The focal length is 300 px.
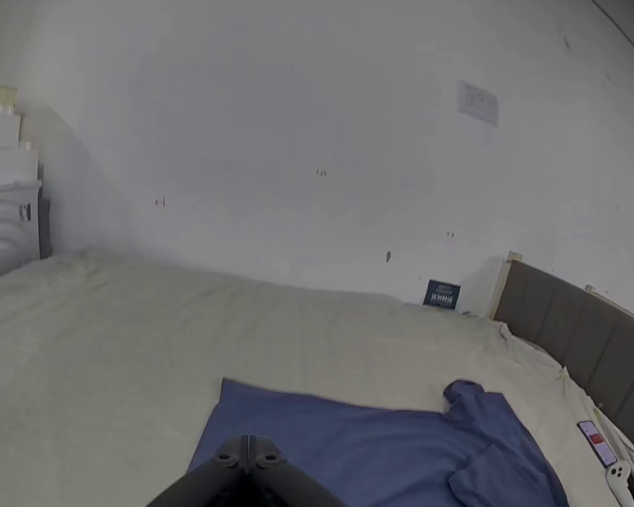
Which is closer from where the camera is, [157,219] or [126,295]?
[126,295]

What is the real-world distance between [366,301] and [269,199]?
1.783ft

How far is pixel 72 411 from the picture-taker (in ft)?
0.958

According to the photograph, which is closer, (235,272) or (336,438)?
(336,438)

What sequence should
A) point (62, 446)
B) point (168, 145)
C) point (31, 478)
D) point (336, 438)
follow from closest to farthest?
1. point (31, 478)
2. point (62, 446)
3. point (336, 438)
4. point (168, 145)

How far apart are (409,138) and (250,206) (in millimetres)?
715

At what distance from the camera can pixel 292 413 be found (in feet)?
1.434

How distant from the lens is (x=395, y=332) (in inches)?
34.72

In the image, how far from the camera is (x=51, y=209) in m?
1.065

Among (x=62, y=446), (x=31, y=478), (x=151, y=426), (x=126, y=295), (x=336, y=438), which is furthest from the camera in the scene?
(x=126, y=295)

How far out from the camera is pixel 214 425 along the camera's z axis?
36.5cm

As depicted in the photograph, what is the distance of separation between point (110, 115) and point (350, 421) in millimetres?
1436

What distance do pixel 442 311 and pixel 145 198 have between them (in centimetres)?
134.0

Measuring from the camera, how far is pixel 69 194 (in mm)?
1071

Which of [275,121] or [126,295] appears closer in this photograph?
[126,295]

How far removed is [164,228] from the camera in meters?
1.155

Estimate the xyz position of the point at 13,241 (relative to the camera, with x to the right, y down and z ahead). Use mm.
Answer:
(-1198, -118, 791)

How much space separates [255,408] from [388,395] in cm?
27.7

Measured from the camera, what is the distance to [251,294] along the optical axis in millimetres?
960

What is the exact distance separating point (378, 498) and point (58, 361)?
1.919 feet

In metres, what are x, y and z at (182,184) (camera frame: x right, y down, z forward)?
(-0.531, -0.299, 1.136)

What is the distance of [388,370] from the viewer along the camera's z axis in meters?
0.650

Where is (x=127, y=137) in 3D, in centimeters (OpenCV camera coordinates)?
(-76.8, -54.0, 107.0)
